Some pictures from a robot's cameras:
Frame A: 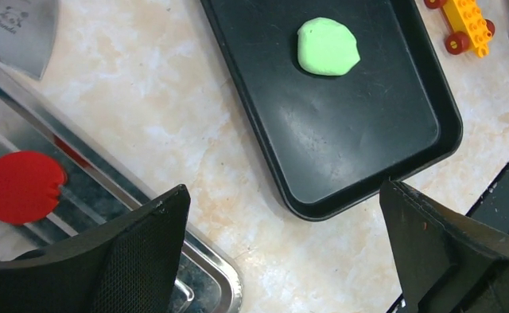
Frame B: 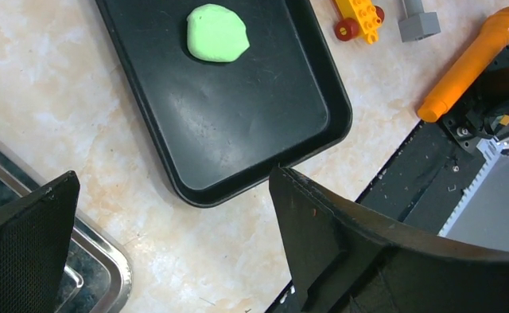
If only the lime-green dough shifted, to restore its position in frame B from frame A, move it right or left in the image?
left

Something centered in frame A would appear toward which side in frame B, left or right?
left

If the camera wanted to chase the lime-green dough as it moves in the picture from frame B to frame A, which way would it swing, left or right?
right

